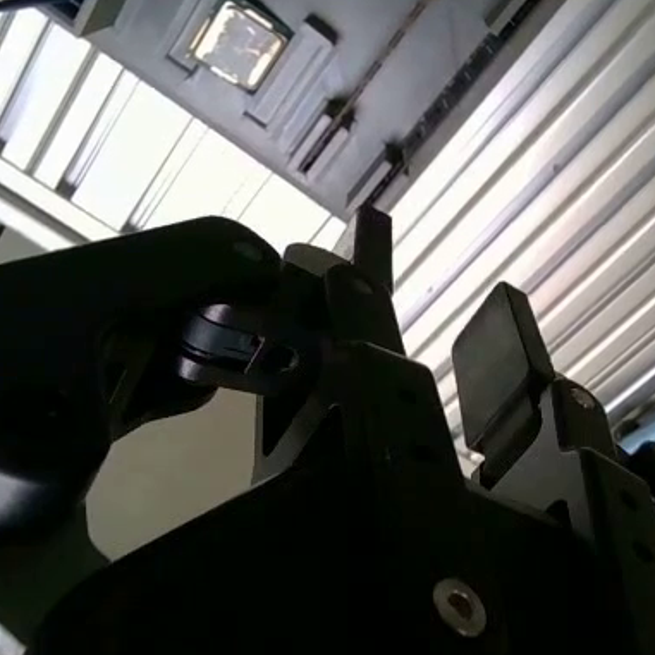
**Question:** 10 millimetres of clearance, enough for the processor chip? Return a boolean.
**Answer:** false

